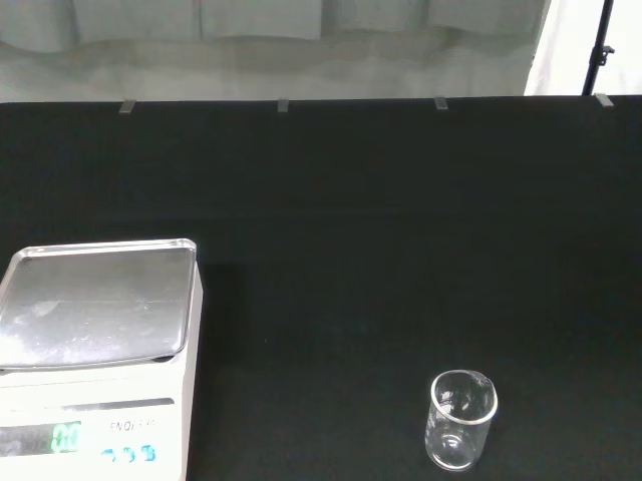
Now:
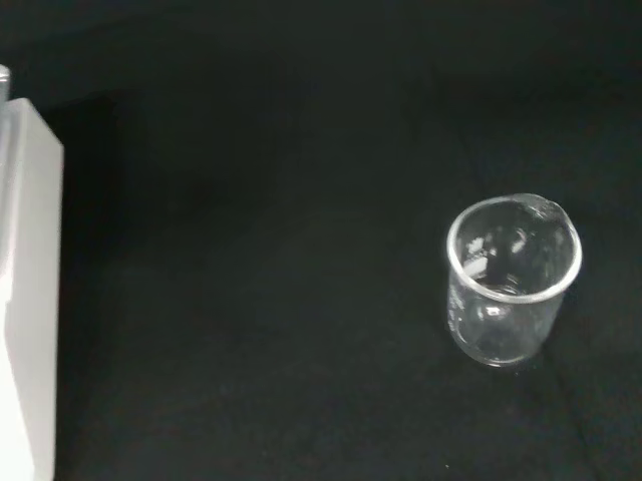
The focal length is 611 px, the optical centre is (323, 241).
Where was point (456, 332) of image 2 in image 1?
[428, 444]
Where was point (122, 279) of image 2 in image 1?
[232, 377]
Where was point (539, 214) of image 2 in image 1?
[479, 383]
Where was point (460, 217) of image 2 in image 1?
[439, 376]
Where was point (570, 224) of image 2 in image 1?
[494, 390]
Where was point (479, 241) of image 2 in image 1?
[448, 393]
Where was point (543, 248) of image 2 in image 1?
[481, 402]
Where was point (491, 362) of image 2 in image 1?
[446, 467]
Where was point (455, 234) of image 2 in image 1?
[436, 384]
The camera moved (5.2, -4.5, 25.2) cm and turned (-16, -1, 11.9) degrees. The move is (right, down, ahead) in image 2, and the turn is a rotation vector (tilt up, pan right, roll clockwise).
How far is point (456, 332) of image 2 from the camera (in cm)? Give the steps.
Match in image 1: (428, 444)
Lens distortion: small
Without the rotation = (428, 444) rotated by (16, 1, -11.9) degrees = (455, 242)
Parallax in y = 242 - 332 = -90 px
Pixels from centre = 242 - 241 = 1 px
Depth = (focal length · move down - pixels from centre · move ahead) / parallax = (611 · (-4.5) - 1 · 25.2) / (-90) = (-2749.5 - 25.2) / (-90) = -2774.7 / (-90) = 30.8 cm
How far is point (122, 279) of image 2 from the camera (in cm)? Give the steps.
Match in image 1: (232, 377)
Lens distortion: small
Without the rotation = (232, 377) rotated by (16, 1, -11.9) degrees = (257, 219)
Parallax in x = 257 - 122 = 135 px
Pixels from centre = 257 - 323 = -66 px
Depth = (focal length · move right - pixels from centre · move ahead) / parallax = (611 · 5.2 - (-66) · 25.2) / 135 = (3177.2 - (-1663.2)) / 135 = 4840.4 / 135 = 35.9 cm
